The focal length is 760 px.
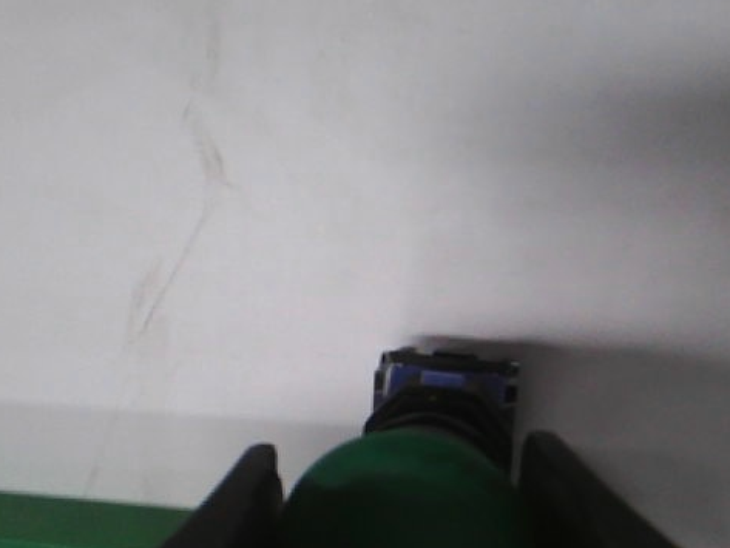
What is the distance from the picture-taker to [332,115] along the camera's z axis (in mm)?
183

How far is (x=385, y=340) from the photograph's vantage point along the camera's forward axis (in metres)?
0.18

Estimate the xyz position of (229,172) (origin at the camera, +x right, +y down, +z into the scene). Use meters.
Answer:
(-0.033, -0.025, 0.189)

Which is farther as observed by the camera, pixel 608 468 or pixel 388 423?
pixel 608 468

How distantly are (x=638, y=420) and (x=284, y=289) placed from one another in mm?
90

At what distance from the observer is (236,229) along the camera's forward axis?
0.19 metres

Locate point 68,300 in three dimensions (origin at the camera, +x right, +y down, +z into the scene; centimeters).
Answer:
(-7.6, 0.7, 20.0)

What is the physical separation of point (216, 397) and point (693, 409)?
115 mm

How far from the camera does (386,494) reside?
101mm

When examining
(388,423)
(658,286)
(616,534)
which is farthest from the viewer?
(658,286)

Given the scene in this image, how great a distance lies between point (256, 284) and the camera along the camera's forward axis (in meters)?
0.19

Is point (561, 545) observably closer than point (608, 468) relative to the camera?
Yes

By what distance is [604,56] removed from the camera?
0.17m

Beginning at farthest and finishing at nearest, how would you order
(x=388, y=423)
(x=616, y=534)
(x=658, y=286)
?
1. (x=658, y=286)
2. (x=388, y=423)
3. (x=616, y=534)

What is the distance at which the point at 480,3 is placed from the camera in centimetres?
17.4

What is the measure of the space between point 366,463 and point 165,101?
0.12 metres

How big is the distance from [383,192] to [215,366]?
61 millimetres

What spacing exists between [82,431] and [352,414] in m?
0.07

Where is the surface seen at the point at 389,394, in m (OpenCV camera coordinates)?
(0.005, 0.024, 0.148)

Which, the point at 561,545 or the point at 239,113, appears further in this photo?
the point at 239,113

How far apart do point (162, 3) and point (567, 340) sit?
126 millimetres

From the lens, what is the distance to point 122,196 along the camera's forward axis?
0.20 meters

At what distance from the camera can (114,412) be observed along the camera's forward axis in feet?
0.65
